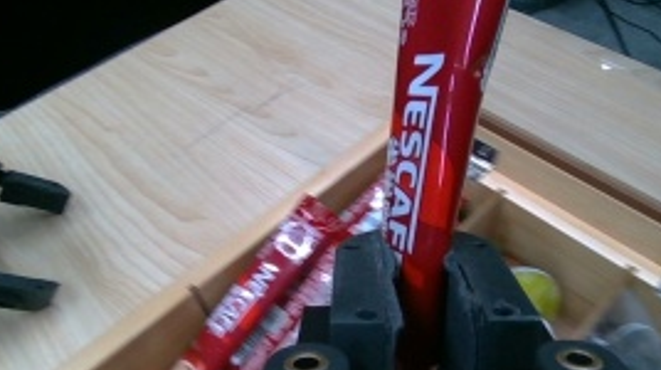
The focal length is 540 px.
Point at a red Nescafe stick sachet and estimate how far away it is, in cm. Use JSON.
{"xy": [312, 228], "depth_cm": 25.3}
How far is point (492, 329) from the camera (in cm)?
7.6
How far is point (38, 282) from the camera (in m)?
0.32
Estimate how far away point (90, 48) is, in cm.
106.6
